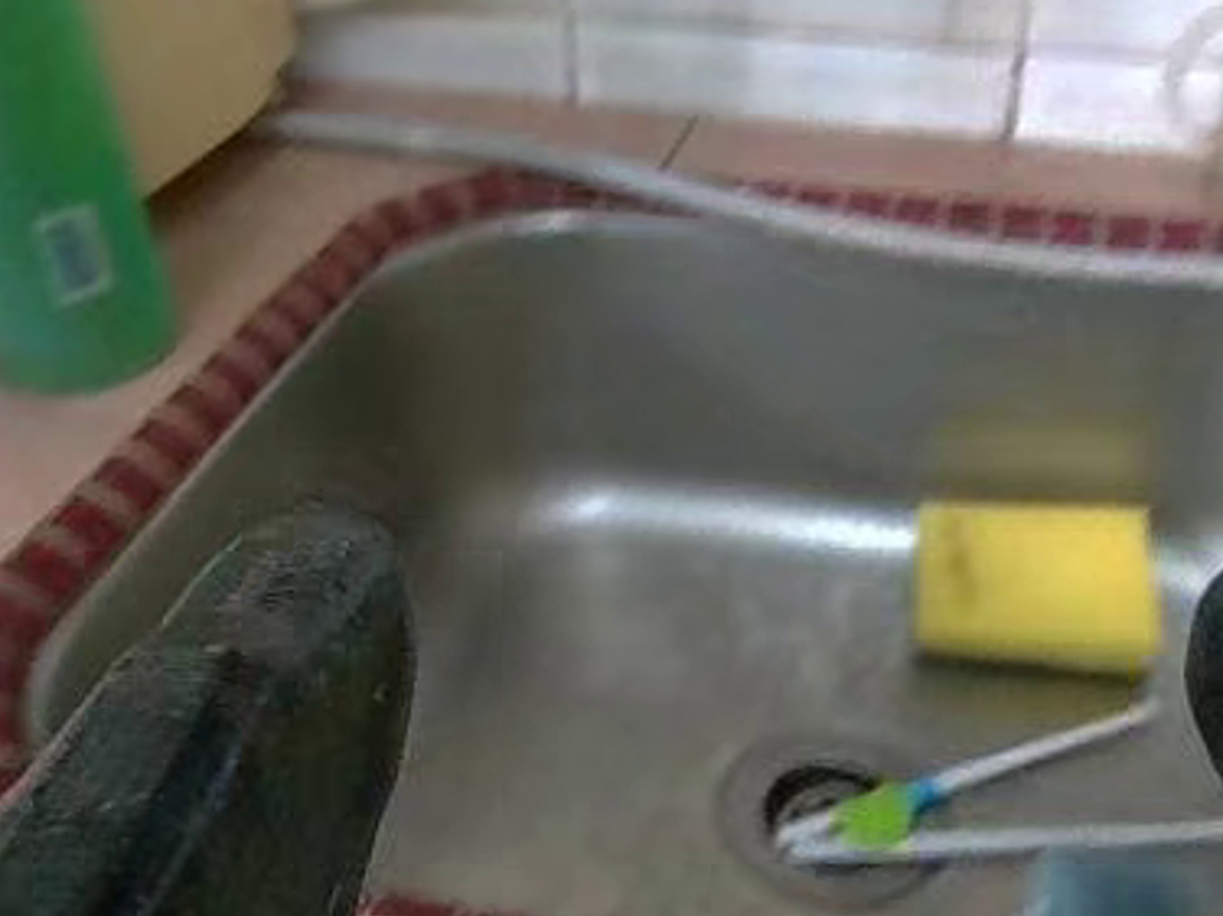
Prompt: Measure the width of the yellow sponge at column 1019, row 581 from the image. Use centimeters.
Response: 9.4 centimeters

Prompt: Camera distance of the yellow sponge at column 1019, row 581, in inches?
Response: 20.7 inches

